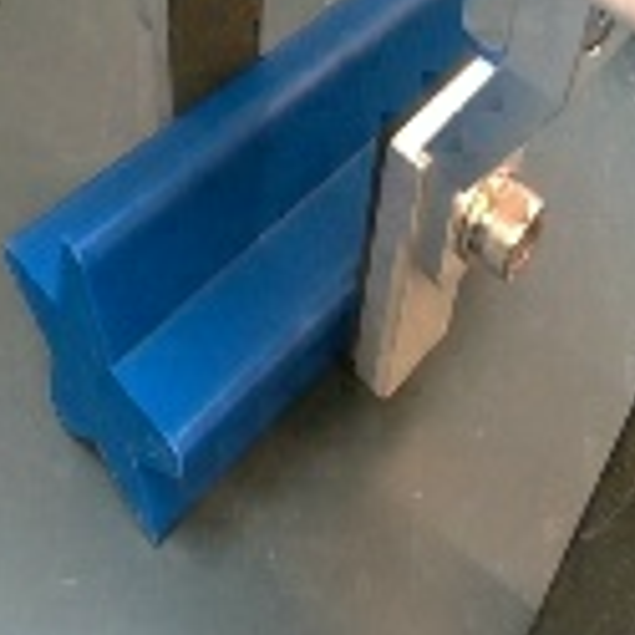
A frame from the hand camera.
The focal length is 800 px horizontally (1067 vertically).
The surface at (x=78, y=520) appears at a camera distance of 12.9 centimeters.
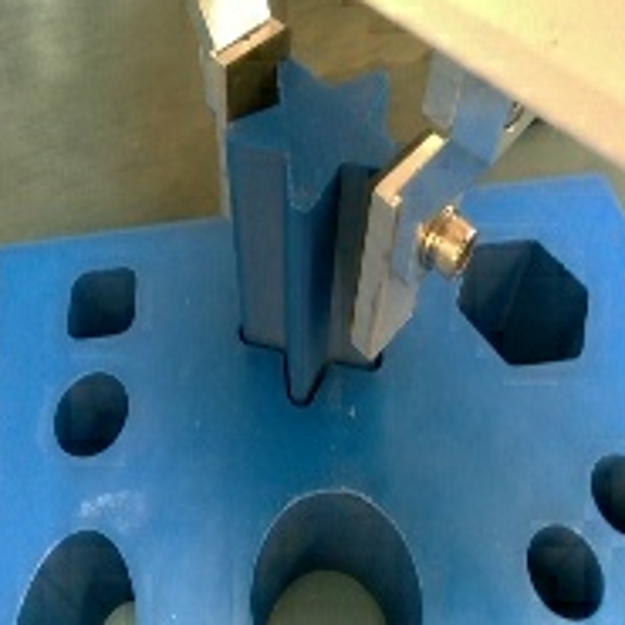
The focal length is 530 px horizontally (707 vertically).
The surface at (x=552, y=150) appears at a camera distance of 29.1 centimeters.
